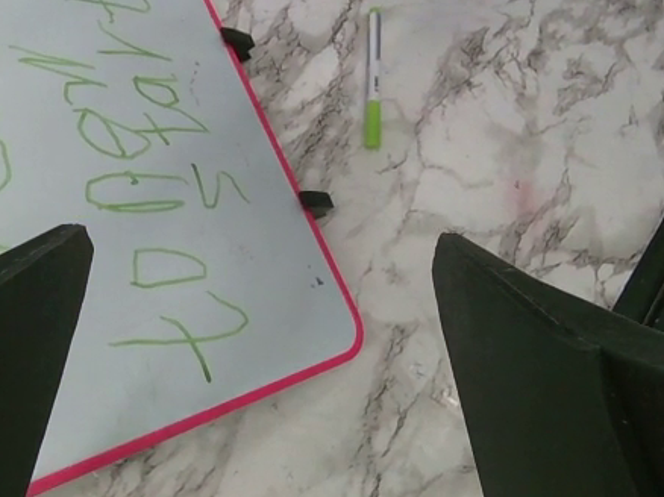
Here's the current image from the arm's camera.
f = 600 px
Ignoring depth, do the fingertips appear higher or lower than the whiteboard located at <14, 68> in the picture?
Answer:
In the picture, the fingertips appear lower than the whiteboard located at <14, 68>.
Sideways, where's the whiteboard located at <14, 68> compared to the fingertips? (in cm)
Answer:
Looks like 15.1 centimetres to the left.
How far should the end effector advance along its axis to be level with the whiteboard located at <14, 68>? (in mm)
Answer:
Still 191 millimetres.
